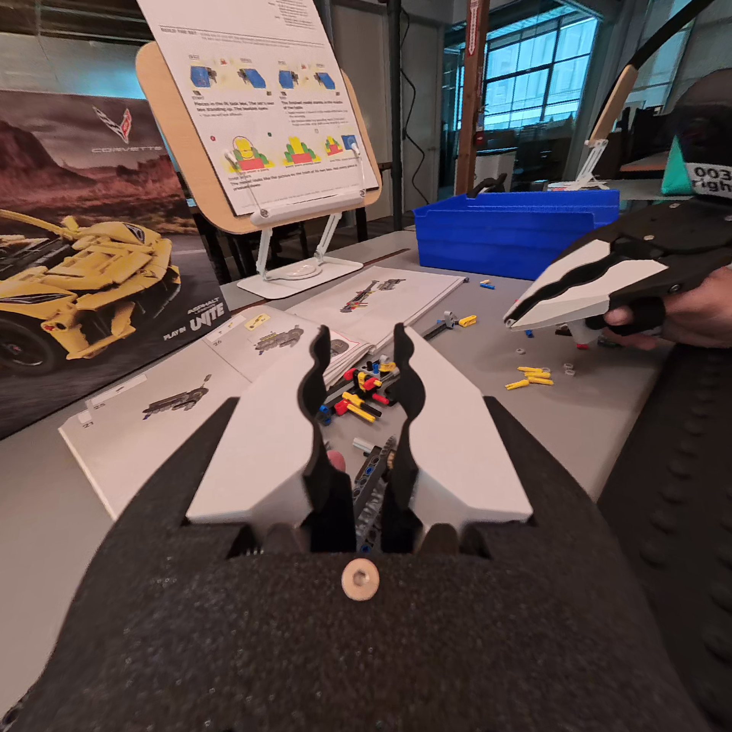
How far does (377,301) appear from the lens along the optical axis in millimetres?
471

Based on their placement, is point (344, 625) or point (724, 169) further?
point (724, 169)

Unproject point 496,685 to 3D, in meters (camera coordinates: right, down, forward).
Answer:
(0.017, 0.041, 0.040)

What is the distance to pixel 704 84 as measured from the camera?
18.1 cm

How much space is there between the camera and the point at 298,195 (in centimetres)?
48.7

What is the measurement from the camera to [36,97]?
26.5cm

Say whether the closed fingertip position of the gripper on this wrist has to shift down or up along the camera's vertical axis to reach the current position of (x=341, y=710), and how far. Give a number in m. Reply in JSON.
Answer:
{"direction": "down", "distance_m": 0.057}

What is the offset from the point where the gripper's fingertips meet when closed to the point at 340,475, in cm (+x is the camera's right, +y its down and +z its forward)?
(-1.6, 8.5, 4.7)

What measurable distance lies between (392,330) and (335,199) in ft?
0.892

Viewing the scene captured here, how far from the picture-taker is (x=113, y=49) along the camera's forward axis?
10.221 feet

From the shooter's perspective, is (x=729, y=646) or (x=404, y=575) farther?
(x=729, y=646)

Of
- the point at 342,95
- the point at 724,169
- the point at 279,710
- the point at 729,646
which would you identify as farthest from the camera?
the point at 342,95

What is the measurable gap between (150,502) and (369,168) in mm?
642

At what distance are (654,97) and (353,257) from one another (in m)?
7.467

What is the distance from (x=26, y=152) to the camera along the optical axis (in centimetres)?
26.6

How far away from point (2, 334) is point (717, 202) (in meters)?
0.586

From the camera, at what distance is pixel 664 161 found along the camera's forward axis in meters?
2.066

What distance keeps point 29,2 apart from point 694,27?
27.492 ft

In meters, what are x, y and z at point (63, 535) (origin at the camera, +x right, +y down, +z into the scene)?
(-0.200, 0.112, 0.203)

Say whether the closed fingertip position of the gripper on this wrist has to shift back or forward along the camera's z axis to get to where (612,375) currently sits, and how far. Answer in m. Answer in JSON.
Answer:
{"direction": "forward", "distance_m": 0.130}

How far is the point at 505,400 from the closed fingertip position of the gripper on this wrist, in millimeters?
175

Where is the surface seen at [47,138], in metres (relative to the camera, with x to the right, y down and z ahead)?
(-0.285, -0.204, 0.275)

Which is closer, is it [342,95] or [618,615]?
[618,615]

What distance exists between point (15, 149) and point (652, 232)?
1.709ft

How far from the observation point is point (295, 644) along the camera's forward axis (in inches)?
1.69

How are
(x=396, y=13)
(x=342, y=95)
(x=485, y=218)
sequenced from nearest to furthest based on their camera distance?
(x=485, y=218)
(x=342, y=95)
(x=396, y=13)

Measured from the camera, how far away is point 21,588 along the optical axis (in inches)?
7.00
